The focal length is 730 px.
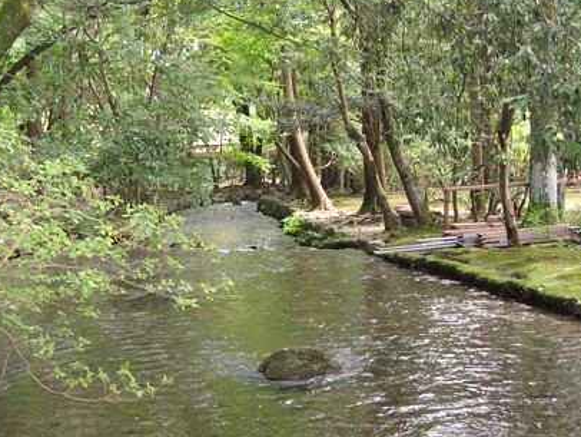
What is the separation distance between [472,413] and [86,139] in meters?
7.93

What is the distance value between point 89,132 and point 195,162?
317cm

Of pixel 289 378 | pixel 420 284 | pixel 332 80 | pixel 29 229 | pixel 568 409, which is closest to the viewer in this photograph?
pixel 29 229

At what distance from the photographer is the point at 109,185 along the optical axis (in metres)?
14.5

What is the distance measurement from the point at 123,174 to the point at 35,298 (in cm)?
673

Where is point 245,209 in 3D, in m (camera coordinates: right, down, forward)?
(-2.46, -0.46, 39.85)

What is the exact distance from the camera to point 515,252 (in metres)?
16.0

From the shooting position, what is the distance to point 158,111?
47.6 ft

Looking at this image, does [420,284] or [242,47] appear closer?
[420,284]

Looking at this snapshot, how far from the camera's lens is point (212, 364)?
403 inches

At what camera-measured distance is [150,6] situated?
44.9 ft

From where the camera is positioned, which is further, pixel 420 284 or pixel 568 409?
pixel 420 284

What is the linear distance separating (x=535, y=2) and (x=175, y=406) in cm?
605

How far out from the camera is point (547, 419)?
24.9 ft

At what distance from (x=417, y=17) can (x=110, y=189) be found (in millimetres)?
8111

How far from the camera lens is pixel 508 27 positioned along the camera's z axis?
27.6 feet

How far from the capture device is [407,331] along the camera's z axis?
457 inches

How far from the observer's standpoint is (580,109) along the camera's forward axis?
7193mm

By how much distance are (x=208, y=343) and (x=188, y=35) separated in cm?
894

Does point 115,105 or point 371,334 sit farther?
point 115,105

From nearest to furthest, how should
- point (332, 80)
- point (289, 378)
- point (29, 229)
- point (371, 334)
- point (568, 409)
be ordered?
point (29, 229), point (568, 409), point (289, 378), point (371, 334), point (332, 80)

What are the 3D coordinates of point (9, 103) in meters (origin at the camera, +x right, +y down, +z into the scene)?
(-4.78, -1.95, 12.33)

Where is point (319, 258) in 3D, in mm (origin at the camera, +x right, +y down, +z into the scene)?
(783, 1084, 19865)
